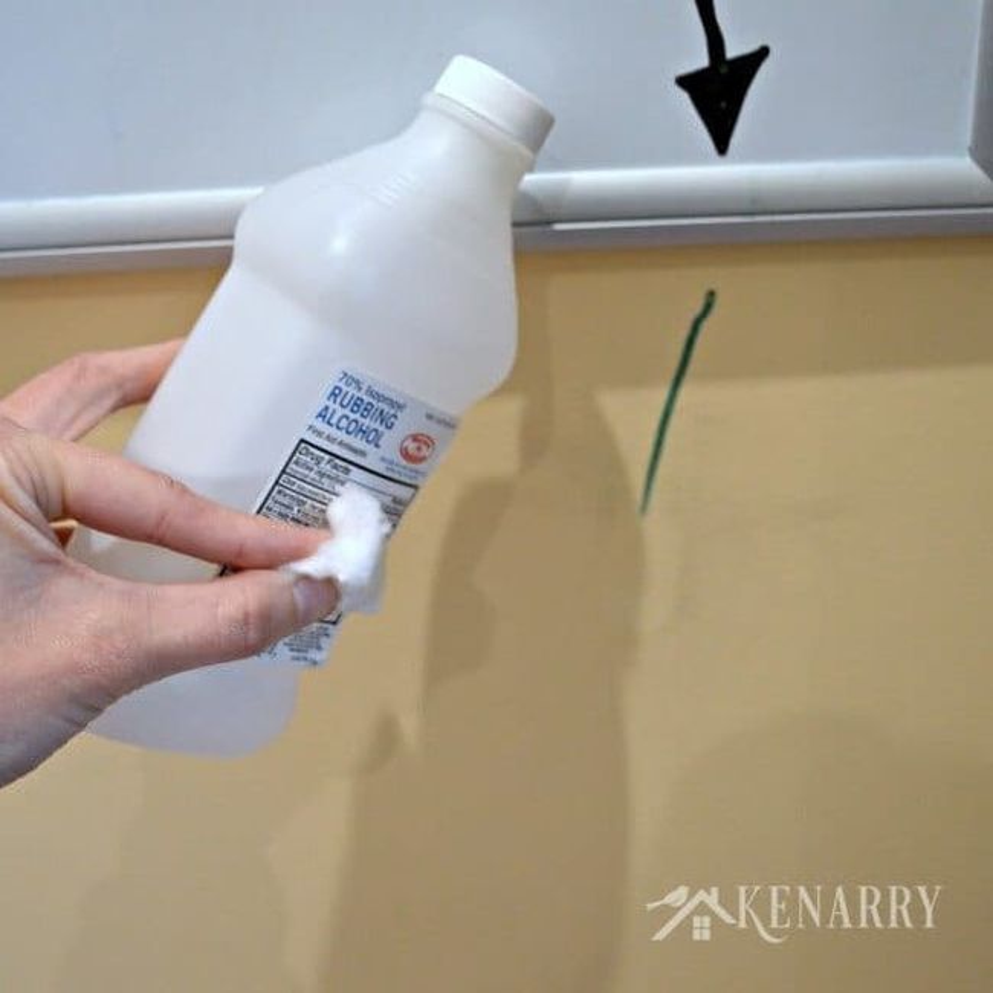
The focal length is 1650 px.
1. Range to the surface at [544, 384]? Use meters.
0.473 m
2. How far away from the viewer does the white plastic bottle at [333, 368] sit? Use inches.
15.6 in
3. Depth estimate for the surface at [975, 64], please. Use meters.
0.425 m
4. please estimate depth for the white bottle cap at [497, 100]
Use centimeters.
39.6 cm
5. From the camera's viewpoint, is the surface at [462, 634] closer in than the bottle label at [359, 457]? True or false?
false
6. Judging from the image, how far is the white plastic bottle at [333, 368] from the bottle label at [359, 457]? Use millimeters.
23 mm
